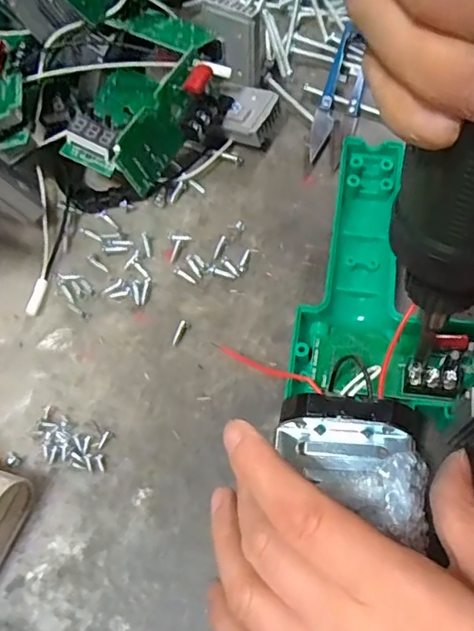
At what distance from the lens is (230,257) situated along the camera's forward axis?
30.8cm

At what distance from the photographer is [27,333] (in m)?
0.30

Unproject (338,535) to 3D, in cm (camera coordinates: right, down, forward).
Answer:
(3.0, 6.6, 14.6)

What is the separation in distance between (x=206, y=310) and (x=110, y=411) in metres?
0.07

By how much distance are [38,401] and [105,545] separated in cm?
8.3

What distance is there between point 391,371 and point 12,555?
0.629ft

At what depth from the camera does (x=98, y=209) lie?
0.34m

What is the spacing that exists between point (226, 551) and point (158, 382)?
0.369ft

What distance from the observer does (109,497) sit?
0.818 feet

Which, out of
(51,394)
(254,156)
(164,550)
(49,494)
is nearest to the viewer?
(164,550)

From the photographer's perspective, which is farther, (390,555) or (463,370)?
(463,370)

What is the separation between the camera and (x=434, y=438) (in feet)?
0.78

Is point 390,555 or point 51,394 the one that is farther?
point 51,394

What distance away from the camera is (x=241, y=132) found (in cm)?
33.4

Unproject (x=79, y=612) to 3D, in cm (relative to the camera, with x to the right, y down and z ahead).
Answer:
(-6.8, 13.0, 22.5)

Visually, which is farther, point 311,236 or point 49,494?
point 311,236

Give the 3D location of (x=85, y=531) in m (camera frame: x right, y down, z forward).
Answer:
(-0.068, 0.101, 0.243)

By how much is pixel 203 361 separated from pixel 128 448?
0.06m

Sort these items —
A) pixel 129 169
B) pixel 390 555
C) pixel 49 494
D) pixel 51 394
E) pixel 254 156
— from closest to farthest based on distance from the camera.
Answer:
1. pixel 390 555
2. pixel 49 494
3. pixel 51 394
4. pixel 129 169
5. pixel 254 156

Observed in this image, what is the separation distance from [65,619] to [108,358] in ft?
0.41

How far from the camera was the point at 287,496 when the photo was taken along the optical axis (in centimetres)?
15.5

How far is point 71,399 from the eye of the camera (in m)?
0.28

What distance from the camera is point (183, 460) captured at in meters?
0.25
